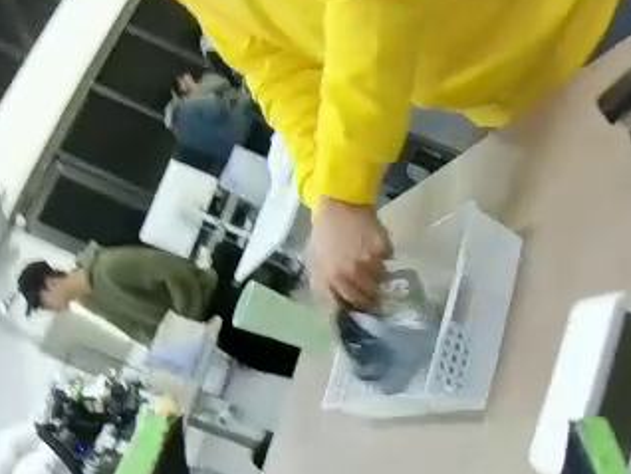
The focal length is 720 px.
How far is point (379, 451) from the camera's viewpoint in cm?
100.9

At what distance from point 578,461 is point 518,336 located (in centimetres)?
67.3

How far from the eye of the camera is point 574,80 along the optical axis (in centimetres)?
88.1

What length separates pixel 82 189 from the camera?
18.594 ft

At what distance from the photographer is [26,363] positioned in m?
5.576

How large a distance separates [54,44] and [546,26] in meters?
5.040

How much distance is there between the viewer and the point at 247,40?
105.1 centimetres

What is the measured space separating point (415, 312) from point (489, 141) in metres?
0.396

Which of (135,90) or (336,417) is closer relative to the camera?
(336,417)

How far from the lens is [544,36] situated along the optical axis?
84.1cm

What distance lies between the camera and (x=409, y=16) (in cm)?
74.2

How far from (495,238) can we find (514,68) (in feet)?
0.793

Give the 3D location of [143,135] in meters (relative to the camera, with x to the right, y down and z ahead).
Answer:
(-1.395, -0.817, 5.726)

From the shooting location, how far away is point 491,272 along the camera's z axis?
78.6 cm

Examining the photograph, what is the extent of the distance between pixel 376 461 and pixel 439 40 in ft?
1.922

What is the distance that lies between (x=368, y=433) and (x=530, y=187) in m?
0.443

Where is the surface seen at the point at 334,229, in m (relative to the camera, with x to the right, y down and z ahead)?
(0.022, -0.009, 0.838)

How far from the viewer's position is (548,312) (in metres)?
0.740

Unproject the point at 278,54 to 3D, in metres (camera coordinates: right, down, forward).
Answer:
(-0.055, -0.270, 1.047)
